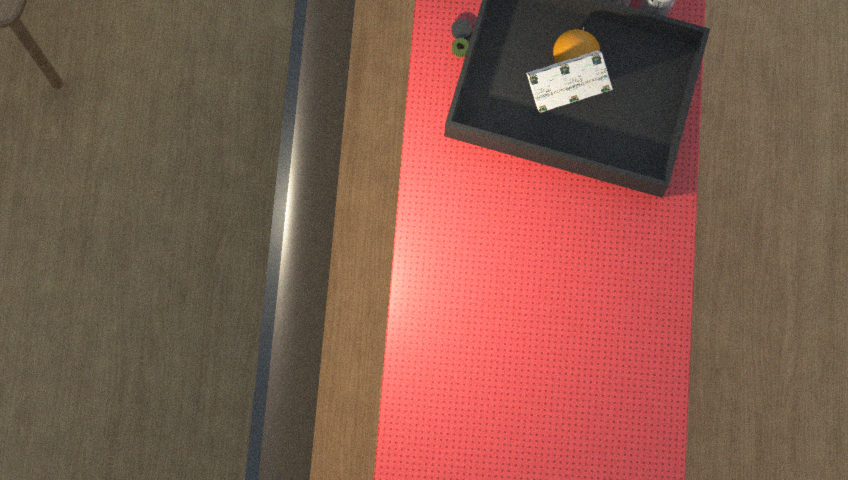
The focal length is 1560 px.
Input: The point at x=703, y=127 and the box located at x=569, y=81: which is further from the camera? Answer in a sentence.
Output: Of the point at x=703, y=127 and the box located at x=569, y=81, the more remote from the camera is the point at x=703, y=127.
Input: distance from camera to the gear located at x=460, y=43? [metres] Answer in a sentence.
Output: The scene depth at the gear located at x=460, y=43 is 2.81 metres.
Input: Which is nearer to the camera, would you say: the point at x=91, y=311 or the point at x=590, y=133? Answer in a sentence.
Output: The point at x=91, y=311 and the point at x=590, y=133 differ in depth, and the closer of them is the point at x=590, y=133.
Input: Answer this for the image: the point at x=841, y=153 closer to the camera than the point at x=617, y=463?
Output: nope
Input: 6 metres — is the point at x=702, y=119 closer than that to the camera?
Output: yep
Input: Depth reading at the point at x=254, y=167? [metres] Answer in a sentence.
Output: The distance from the camera to the point at x=254, y=167 is 3.62 metres.
